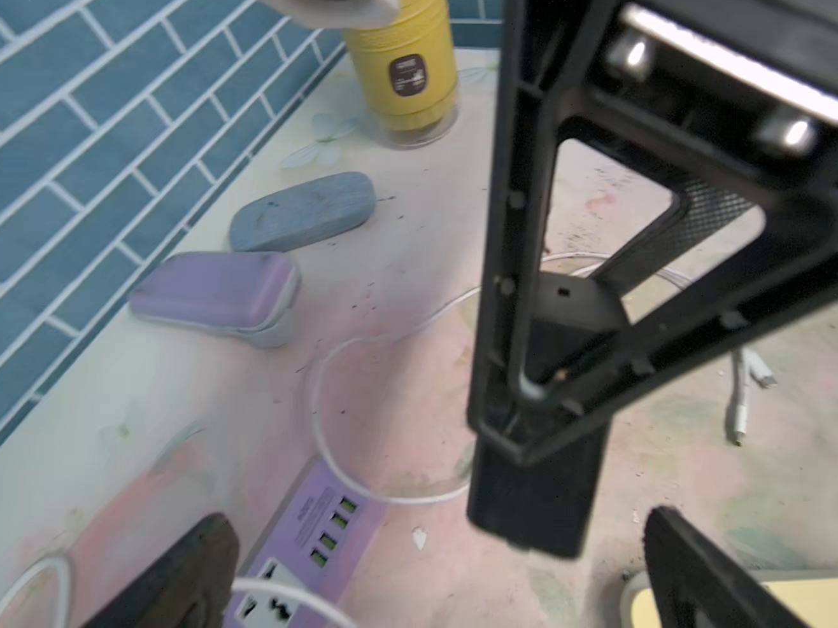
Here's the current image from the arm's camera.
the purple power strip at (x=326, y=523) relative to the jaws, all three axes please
Left by 2.7 inches, down by 6.5 inches and forward by 4.4 inches.
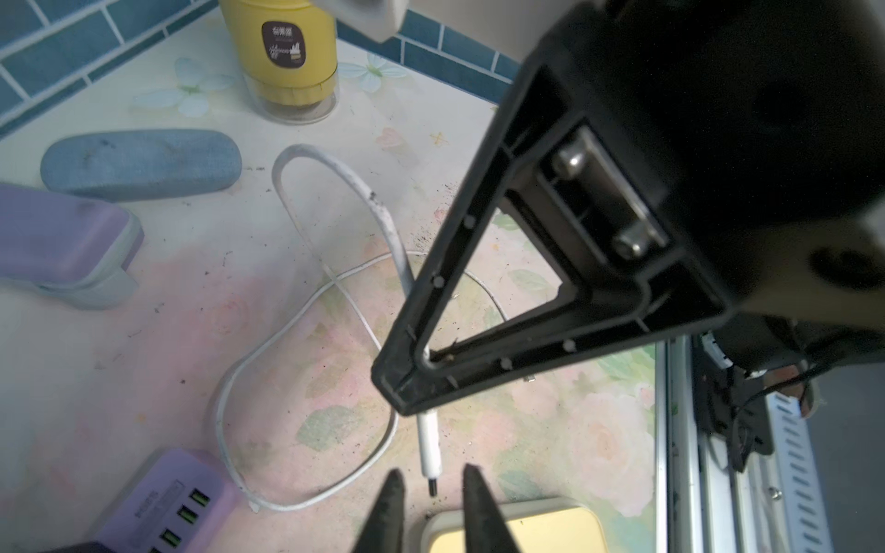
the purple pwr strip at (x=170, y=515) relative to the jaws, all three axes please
Left by 6.2 inches, down by 4.2 inches and forward by 1.9 inches.
